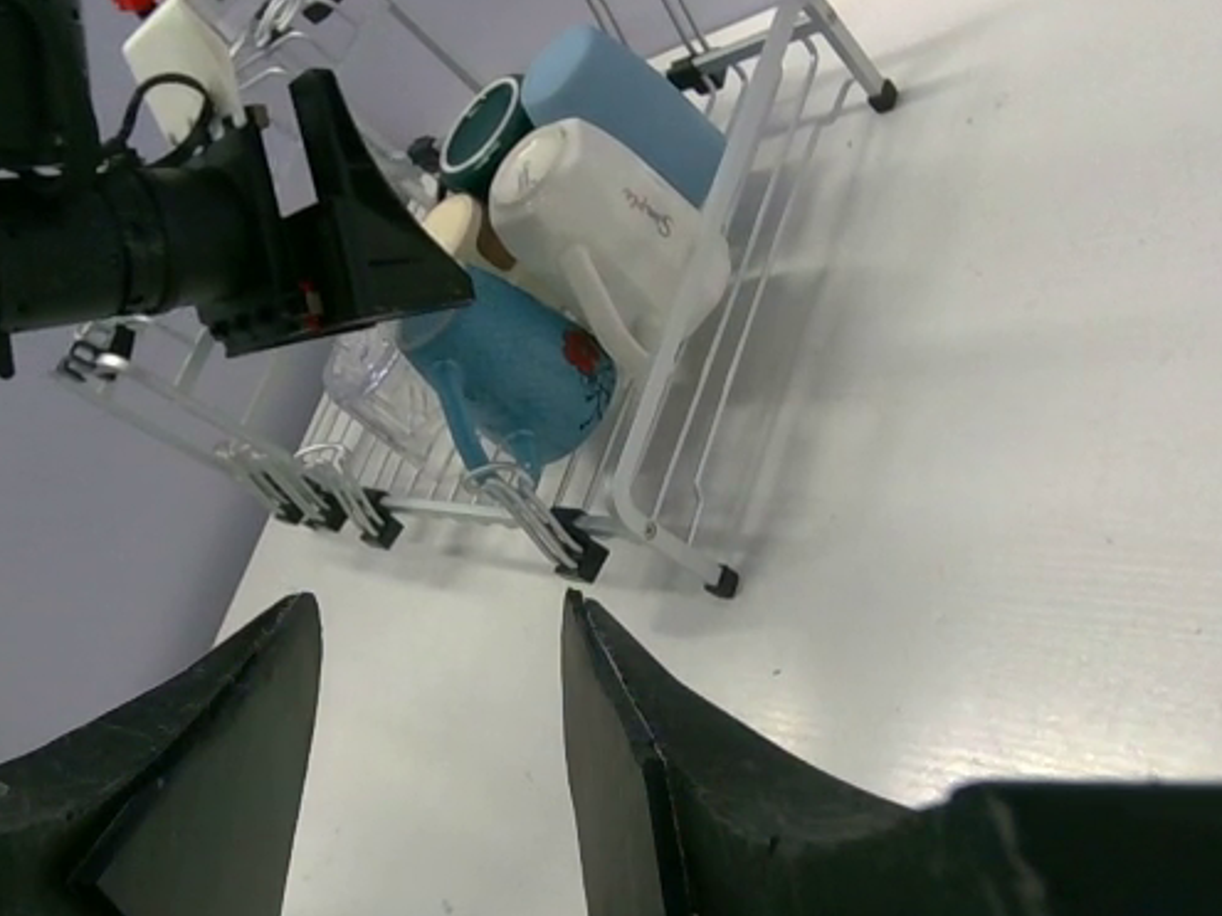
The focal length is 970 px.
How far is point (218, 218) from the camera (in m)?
0.375
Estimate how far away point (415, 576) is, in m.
0.670
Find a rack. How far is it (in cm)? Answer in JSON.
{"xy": [685, 411], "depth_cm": 55.0}
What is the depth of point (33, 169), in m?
0.332
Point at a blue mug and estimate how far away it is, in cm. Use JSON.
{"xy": [519, 378], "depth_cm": 49.9}
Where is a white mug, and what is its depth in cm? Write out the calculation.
Location: (581, 208)
Endpoints: (520, 145), (673, 302)
Apparent size = √((673 − 520)² + (302 − 145)²) = 219 px
True size ≈ 10.9 cm
Depth = focal length × true size ÷ apparent size = 970 × 10.9 ÷ 219 = 48.3 cm
